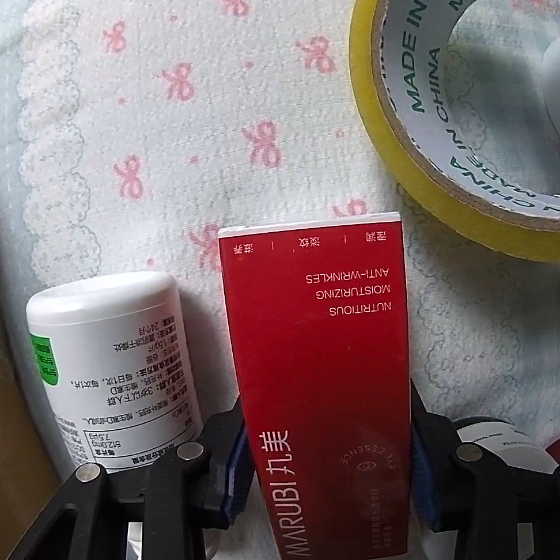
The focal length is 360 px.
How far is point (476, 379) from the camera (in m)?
0.123
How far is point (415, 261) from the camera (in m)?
0.115
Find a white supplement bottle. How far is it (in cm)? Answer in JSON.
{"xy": [118, 370], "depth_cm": 7.5}
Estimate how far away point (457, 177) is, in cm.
8.1
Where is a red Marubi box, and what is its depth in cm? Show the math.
Location: (322, 381)
Opposite edges: (240, 400), (409, 384)
Size in pixels = sqrt((409 - 240)^2 + (400 - 384)^2) = 170 px
Actual size: about 4.1 cm
Distance from the camera = focal length * actual size / size in pixels = 360 * 4.1 / 170 = 8.7 cm
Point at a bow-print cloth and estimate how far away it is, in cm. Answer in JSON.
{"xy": [193, 133], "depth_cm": 10.2}
